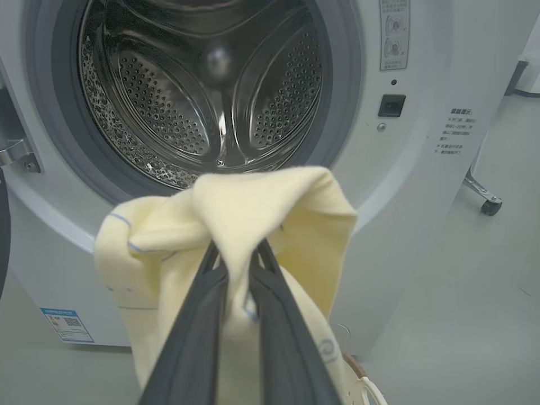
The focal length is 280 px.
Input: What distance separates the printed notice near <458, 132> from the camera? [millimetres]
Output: Approximately 285 mm
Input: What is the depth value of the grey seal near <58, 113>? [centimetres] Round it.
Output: Approximately 26 cm
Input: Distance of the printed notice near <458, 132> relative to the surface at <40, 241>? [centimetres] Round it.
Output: Approximately 50 cm
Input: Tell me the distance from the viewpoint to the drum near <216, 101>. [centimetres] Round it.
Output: Approximately 60 cm
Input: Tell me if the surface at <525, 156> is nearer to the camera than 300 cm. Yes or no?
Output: Yes
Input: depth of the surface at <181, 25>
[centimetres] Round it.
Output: Approximately 48 cm
